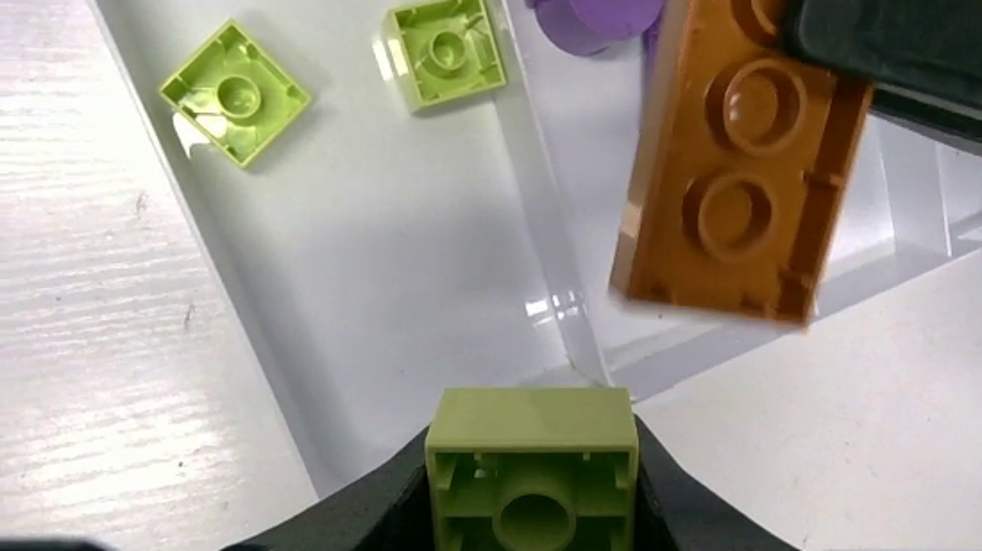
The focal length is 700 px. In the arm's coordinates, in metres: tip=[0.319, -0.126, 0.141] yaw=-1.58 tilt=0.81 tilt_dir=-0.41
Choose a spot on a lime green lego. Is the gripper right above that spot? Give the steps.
Lime green lego: pixel (532, 532)
Going straight down, the gripper lands at: (427, 336)
Offset right in the picture ≈ -0.014 m (as if seen from straight overhead; perspective puts the point's pixel right of the landing spot)
Offset up in the picture ≈ -0.008 m
Picture right, in the arm's axes = (cos(yaw), sin(yaw)) = (cos(-1.58), sin(-1.58)) = (-0.009, -1.000)
Picture up, in the arm's axes = (-sin(yaw), cos(yaw)) = (1.000, -0.009)
Move = offset right · picture right + offset up · picture up = -0.014 · (-0.009, -1.000) + (-0.008) · (1.000, -0.009) = (-0.008, 0.014) m
New position = tip + move = (0.319, -0.126) + (-0.008, 0.014) = (0.311, -0.112) m
Distance to move = √((-0.008)² + 0.014²) = 0.016 m
Lined up (within 0.02 m)? 0.016 < 0.02, so yes
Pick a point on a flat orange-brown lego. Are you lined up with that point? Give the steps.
Flat orange-brown lego: pixel (743, 120)
Going straight down, the gripper lands at: (427, 336)
Offset right in the picture ≈ 0.014 m
Offset up in the picture ≈ 0.056 m
Picture right, in the arm's axes = (cos(yaw), sin(yaw)) = (cos(-1.58), sin(-1.58)) = (-0.009, -1.000)
Picture up, in the arm's axes = (-sin(yaw), cos(yaw)) = (1.000, -0.009)
Move = offset right · picture right + offset up · picture up = 0.014 · (-0.009, -1.000) + 0.056 · (1.000, -0.009) = (0.056, -0.015) m
New position = tip + move = (0.319, -0.126) + (0.056, -0.015) = (0.375, -0.141) m
Distance to move = √(0.056² + (-0.015)²) = 0.058 m
Lined up (within 0.02 m)? 0.058 ≥ 0.02, so no
